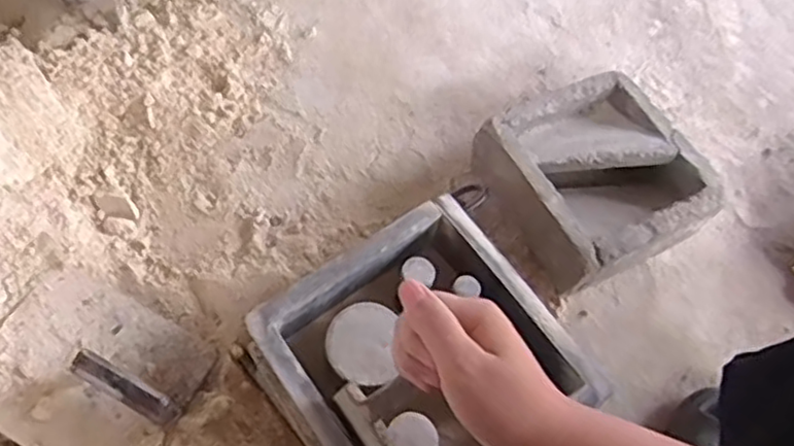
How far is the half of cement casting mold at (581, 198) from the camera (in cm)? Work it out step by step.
Edges: (534, 96), (645, 260)
Actual size ≈ 22.8 cm
Apparent size = √((645 − 534)² + (260 − 96)²) = 198 px
Focal length ≈ 690 px
Distance = focal length × actual size ÷ apparent size = 690 × 22.8 ÷ 198 = 79.5 cm
